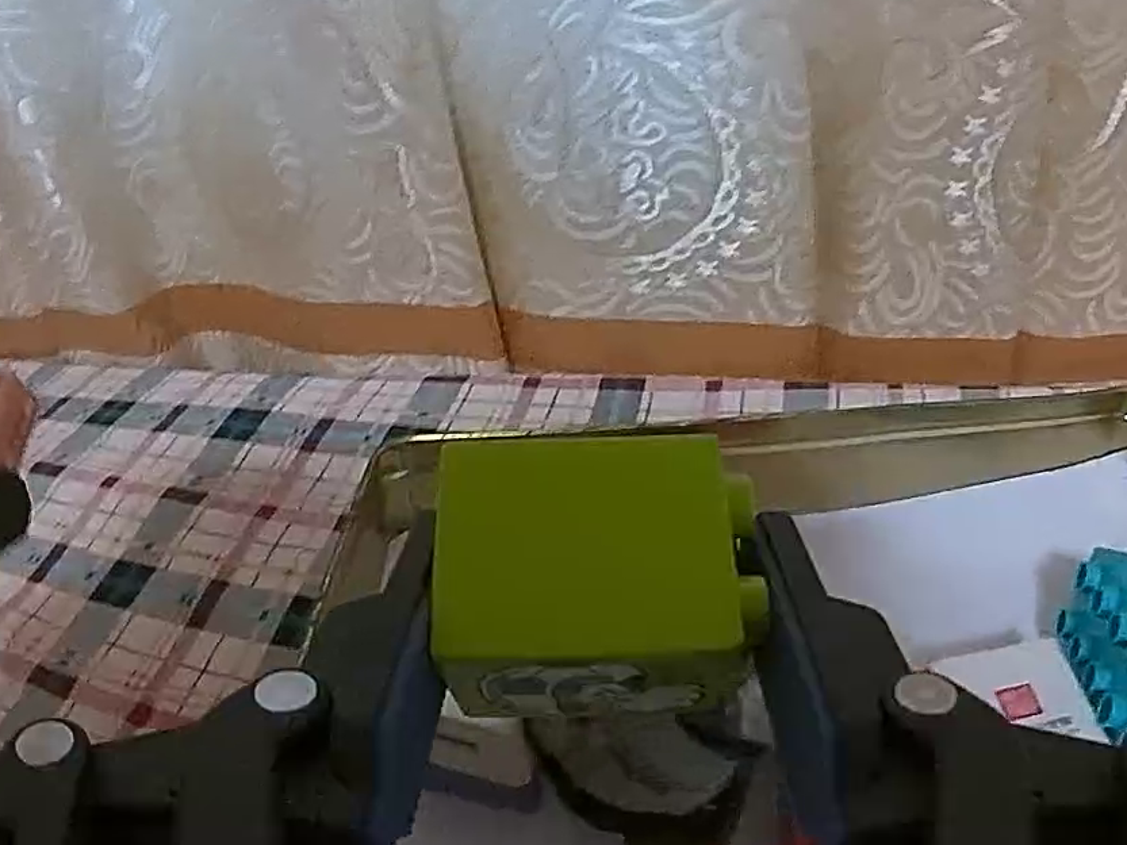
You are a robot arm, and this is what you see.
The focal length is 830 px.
For the gold tin tray at (840, 459) to get to the lime-green brick at (577, 549), it must be dragged across the image to the left.
With the gold tin tray at (840, 459) as reference, camera depth of the lime-green brick at (577, 549): closer.
